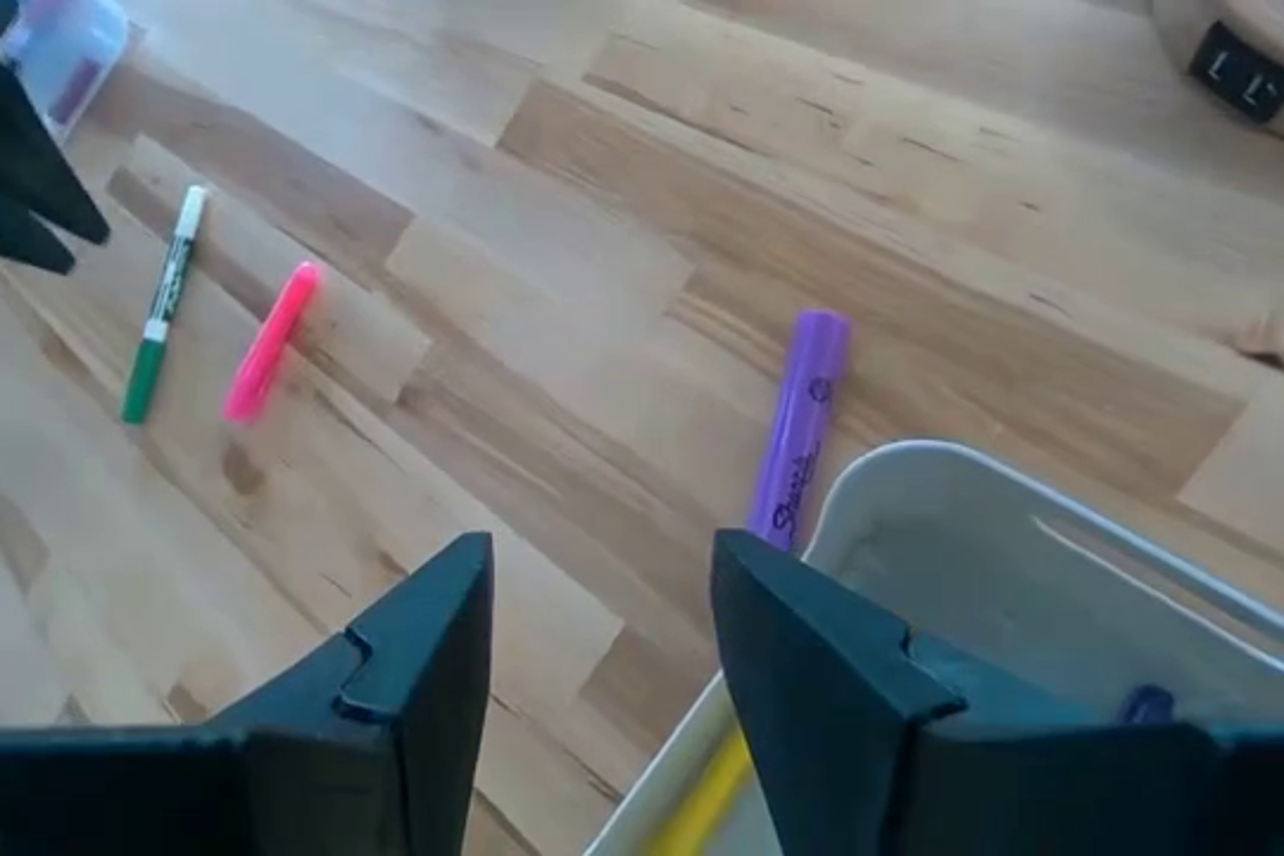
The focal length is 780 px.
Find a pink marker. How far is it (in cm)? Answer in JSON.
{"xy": [255, 372], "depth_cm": 38.2}
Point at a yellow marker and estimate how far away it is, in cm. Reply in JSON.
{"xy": [695, 821], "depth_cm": 26.0}
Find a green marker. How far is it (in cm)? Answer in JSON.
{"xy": [172, 284], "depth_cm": 42.7}
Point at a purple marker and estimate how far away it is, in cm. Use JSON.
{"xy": [821, 334], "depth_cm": 26.2}
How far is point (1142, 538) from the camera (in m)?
0.222
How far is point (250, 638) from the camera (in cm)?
36.2
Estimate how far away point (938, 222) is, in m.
0.267
